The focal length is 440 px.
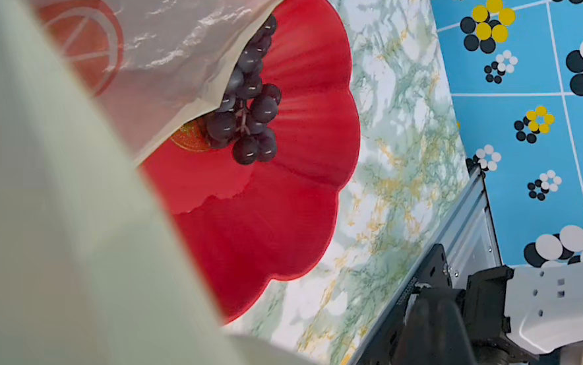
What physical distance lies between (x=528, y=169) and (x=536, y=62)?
0.179 meters

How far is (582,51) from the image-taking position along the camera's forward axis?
22.55 inches

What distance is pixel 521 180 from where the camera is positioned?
718 millimetres

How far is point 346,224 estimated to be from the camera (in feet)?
1.546

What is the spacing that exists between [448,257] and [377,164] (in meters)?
0.210

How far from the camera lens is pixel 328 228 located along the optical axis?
373mm

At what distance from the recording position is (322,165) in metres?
0.394

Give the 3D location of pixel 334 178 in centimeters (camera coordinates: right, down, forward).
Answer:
(3.9, -0.4, 38.9)

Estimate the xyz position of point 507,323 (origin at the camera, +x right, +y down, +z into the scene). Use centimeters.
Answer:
(21.0, 13.0, 42.9)

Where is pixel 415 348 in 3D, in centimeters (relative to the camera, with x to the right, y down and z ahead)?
(2.1, 2.6, 7.8)

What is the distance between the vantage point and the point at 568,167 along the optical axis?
65.7 centimetres

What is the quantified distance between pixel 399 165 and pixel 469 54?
277 millimetres

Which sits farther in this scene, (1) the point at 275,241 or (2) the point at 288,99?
(2) the point at 288,99

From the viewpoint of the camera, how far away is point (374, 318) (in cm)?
50.5

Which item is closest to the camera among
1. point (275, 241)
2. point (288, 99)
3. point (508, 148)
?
point (275, 241)

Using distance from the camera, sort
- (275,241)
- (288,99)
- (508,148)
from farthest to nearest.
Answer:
1. (508,148)
2. (288,99)
3. (275,241)

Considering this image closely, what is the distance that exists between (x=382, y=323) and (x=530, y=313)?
0.162 metres

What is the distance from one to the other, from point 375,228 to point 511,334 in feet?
0.559

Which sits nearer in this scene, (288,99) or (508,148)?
(288,99)

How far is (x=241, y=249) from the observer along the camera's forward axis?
1.129ft

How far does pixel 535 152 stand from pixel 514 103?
0.289ft

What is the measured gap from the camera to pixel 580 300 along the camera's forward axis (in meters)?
0.367
